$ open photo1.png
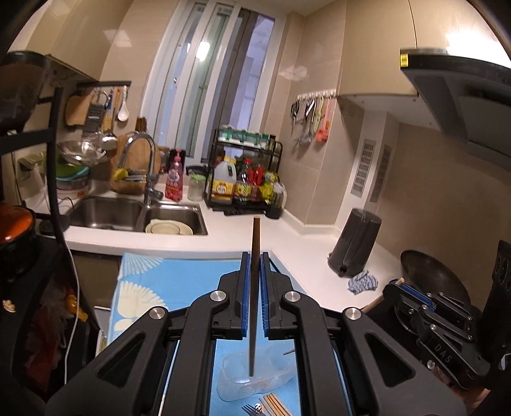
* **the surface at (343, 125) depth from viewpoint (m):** 0.816
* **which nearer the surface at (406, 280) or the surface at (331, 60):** surface at (406, 280)
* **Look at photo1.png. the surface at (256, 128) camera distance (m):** 1.231
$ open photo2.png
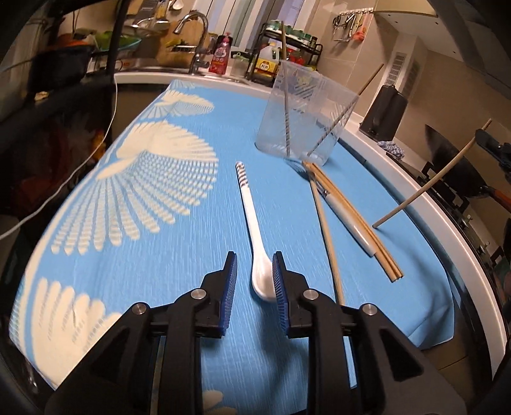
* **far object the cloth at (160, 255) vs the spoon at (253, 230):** spoon
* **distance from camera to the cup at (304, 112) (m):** 0.283
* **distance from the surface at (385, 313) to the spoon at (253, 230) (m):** 0.152
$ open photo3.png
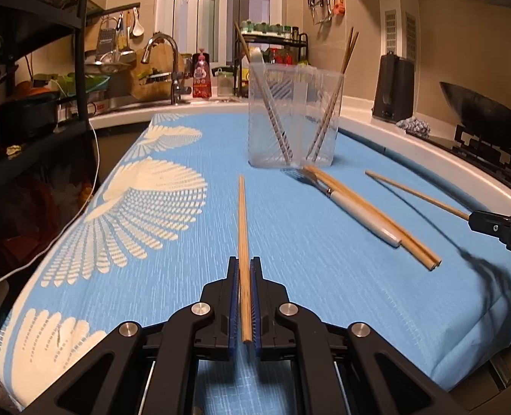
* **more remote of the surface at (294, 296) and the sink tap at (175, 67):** sink tap at (175, 67)
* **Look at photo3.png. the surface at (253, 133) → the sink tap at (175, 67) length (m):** 0.964
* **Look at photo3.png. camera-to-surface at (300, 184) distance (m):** 0.299
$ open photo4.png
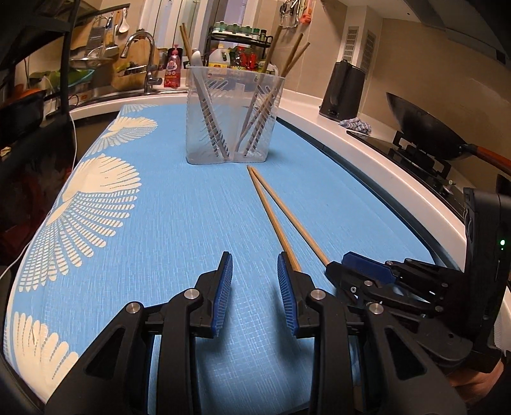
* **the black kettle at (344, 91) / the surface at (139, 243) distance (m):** 0.742
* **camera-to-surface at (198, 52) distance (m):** 0.196
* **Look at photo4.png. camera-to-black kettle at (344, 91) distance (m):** 0.566
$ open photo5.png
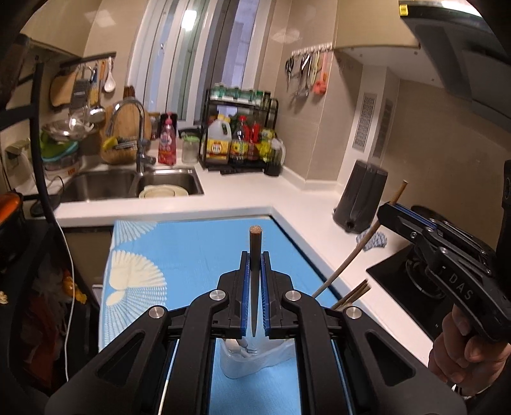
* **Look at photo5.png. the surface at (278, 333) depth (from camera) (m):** 0.064
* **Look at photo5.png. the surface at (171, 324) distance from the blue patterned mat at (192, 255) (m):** 0.451
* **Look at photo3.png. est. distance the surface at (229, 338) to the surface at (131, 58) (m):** 1.371
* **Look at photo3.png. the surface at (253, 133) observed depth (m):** 0.329
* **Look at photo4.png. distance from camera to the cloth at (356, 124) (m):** 0.581
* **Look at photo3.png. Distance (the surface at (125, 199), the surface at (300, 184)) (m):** 0.216
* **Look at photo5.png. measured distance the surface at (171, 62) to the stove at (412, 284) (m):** 1.509
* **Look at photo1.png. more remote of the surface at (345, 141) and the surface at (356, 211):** surface at (345, 141)
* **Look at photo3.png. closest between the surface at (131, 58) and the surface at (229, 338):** surface at (229, 338)
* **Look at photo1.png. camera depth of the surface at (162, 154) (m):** 1.006
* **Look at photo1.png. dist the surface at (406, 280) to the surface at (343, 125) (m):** 0.725
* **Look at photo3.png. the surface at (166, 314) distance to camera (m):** 0.125
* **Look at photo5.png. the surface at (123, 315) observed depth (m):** 0.284
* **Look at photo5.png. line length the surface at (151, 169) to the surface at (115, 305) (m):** 0.767
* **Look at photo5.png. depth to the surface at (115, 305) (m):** 0.296
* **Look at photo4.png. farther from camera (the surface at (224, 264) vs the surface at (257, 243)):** surface at (257, 243)
